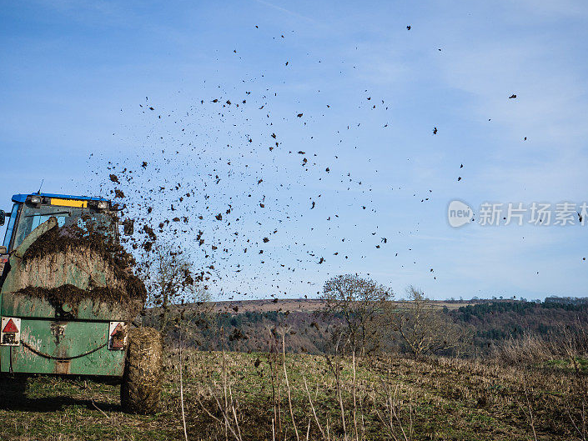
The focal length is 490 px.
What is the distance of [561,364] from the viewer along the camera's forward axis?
21712mm

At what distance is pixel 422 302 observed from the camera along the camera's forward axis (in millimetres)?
38204

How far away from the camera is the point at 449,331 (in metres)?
42.1

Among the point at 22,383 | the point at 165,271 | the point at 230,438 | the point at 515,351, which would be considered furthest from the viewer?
the point at 515,351

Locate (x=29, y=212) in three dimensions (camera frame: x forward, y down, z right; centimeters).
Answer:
(1006, -17, -539)

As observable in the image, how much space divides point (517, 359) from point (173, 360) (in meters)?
19.1

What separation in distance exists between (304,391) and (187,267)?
13.0 meters

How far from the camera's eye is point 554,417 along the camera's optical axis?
10070 mm

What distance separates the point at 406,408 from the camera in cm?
993

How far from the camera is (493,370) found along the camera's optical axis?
17.3m

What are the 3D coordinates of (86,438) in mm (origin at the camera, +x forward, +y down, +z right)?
(6996, 3073, -2930)

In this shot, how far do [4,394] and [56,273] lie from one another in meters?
3.68

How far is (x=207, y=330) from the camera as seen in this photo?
2556cm

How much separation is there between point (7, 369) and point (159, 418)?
2.48 metres

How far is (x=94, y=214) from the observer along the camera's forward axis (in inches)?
388

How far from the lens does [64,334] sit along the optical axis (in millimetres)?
7798

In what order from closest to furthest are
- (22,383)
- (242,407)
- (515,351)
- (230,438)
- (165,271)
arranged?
1. (230,438)
2. (242,407)
3. (22,383)
4. (165,271)
5. (515,351)

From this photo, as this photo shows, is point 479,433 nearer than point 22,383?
Yes

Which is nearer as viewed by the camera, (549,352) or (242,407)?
(242,407)

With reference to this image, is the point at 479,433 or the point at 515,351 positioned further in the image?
the point at 515,351

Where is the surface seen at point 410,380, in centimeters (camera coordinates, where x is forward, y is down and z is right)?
(1389, 453, 330)

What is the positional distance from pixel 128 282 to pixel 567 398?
1049cm

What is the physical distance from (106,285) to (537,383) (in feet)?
40.2
